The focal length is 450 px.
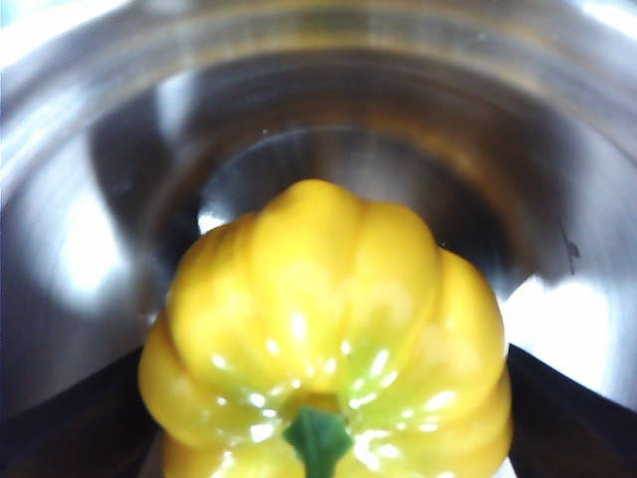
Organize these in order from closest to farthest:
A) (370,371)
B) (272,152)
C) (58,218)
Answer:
(370,371)
(58,218)
(272,152)

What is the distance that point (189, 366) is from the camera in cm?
8.0

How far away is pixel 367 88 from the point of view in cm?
10.5

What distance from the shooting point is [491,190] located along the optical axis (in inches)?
4.73

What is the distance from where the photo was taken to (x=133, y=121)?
0.311ft

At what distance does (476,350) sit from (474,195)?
0.055 metres

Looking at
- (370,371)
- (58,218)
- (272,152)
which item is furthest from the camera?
(272,152)

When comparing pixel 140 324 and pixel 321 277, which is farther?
pixel 140 324

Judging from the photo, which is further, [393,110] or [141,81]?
[393,110]

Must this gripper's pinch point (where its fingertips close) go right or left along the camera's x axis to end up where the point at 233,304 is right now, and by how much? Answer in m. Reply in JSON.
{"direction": "left", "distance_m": 0.017}

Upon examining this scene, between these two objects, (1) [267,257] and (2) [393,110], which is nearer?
(1) [267,257]

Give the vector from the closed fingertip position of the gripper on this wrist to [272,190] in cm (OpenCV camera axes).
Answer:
(-1.6, -4.3, 0.4)

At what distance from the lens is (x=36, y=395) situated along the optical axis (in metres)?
0.098

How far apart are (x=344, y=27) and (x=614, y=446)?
87 millimetres

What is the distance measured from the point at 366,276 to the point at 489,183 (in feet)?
0.194

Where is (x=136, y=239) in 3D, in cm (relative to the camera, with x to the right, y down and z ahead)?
(-5.1, 0.1, 12.0)

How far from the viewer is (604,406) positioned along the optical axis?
8.1cm

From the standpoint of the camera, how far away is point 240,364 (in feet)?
0.250

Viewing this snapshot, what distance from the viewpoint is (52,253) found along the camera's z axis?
9.8 cm

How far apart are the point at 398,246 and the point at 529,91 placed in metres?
0.045

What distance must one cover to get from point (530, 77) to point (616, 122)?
1.9cm

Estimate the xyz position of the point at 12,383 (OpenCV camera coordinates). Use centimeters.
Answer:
(-6.4, 3.0, 9.2)

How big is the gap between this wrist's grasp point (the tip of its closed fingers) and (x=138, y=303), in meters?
0.055

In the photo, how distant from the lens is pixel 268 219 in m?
0.086

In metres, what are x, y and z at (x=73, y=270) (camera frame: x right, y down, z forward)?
(-0.059, 0.008, 0.106)

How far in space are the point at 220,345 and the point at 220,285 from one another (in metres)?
0.011
